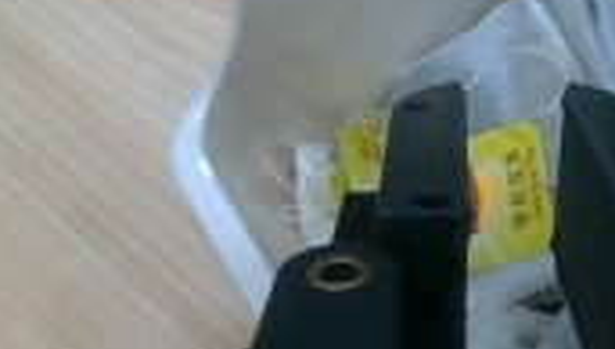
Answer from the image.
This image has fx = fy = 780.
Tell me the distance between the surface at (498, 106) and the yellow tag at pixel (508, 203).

about 2.2 cm

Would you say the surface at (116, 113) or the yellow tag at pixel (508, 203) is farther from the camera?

the surface at (116, 113)

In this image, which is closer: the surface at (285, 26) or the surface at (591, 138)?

the surface at (591, 138)

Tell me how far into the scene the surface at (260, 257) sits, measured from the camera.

about 13.7 cm

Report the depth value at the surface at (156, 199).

about 21.1 cm

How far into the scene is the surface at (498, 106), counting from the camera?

about 15.8 cm

